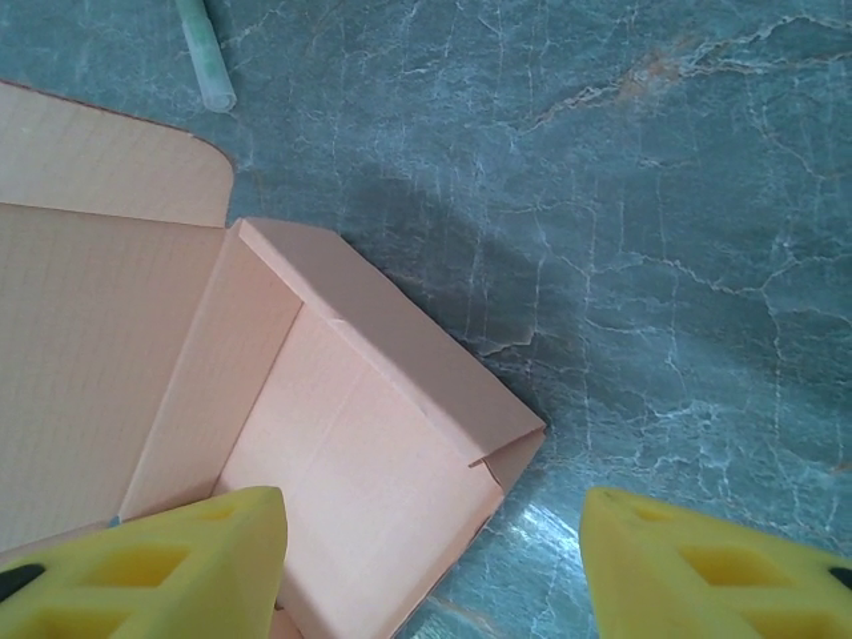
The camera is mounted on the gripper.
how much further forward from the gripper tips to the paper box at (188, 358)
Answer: 82 millimeters
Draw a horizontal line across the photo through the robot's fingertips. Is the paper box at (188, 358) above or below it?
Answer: above
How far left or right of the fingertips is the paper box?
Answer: left by 82 millimeters
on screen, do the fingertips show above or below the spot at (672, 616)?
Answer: above
